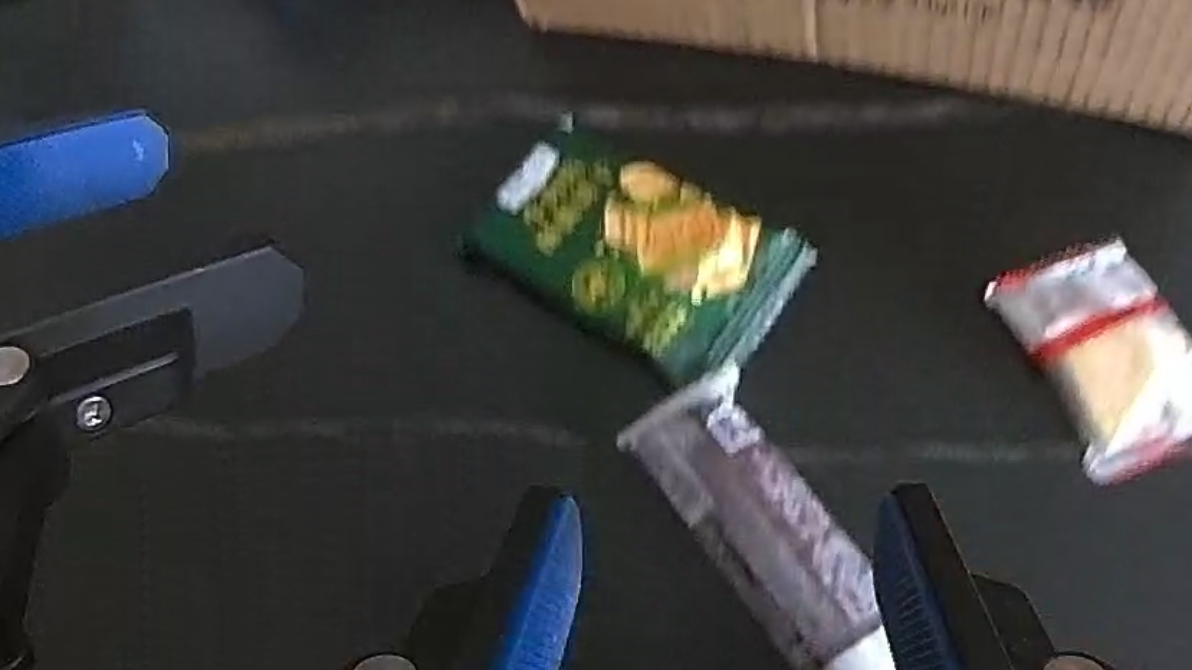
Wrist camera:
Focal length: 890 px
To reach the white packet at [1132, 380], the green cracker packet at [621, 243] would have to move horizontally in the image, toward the right.
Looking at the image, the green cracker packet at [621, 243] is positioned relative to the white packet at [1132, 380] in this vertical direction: up.
